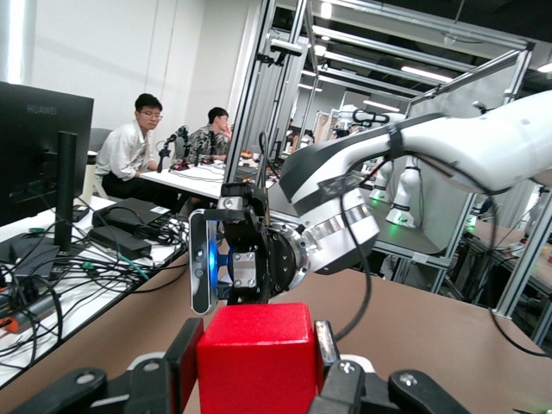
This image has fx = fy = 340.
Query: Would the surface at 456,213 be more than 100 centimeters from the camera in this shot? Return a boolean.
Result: True
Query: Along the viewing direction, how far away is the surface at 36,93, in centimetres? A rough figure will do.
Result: 79 centimeters.
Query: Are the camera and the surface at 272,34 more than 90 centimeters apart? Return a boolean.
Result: True
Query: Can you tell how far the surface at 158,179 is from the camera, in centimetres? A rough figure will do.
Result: 225 centimeters.
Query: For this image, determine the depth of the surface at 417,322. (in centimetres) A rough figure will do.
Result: 109 centimeters.
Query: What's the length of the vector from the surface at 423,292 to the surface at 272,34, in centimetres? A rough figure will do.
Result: 120 centimeters.
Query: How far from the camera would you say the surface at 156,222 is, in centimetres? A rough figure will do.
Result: 120 centimeters.
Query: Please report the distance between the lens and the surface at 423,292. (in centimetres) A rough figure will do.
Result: 136 centimeters.
